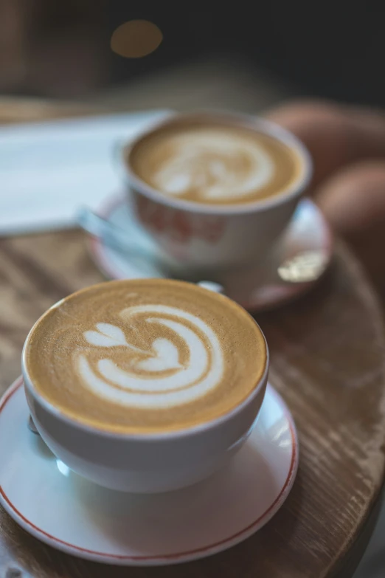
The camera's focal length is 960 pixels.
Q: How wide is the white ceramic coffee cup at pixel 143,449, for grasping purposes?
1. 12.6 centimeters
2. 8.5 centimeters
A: 2.
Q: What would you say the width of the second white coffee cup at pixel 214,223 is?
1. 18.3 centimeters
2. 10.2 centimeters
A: 2.
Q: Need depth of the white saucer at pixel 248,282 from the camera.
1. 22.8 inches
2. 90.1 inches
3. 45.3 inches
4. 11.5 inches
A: 1.
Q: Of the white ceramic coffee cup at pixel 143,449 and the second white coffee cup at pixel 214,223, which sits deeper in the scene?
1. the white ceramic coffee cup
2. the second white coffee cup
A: 2.
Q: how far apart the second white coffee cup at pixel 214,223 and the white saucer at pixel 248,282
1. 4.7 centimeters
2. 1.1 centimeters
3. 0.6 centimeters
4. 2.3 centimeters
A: 1.
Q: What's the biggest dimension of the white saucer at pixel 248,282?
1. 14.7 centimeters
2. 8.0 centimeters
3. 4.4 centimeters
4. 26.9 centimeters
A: 1.
